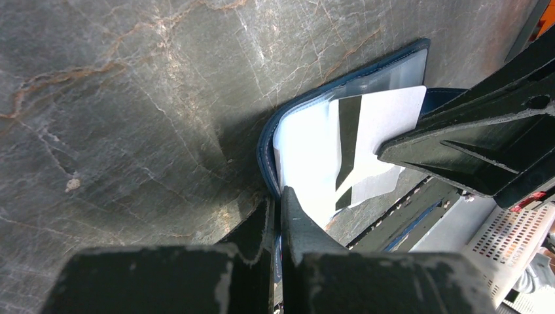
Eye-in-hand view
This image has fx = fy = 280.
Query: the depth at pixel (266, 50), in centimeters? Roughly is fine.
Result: About 12 centimetres.
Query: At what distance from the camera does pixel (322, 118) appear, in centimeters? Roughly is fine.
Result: About 15 centimetres.
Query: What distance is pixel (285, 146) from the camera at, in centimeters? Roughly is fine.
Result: About 14 centimetres.
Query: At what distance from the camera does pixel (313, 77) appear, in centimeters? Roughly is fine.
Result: About 14 centimetres.
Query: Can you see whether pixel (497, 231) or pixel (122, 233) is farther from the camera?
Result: Pixel (497, 231).
